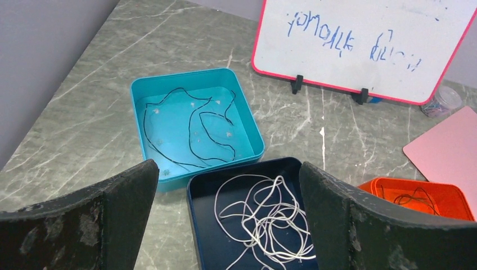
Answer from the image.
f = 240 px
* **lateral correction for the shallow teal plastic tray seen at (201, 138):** left
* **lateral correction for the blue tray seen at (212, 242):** left
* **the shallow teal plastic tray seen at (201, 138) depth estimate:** 43.5 cm
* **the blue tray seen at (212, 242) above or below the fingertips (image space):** below
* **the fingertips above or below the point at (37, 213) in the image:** above
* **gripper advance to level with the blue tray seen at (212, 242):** 2.4 cm
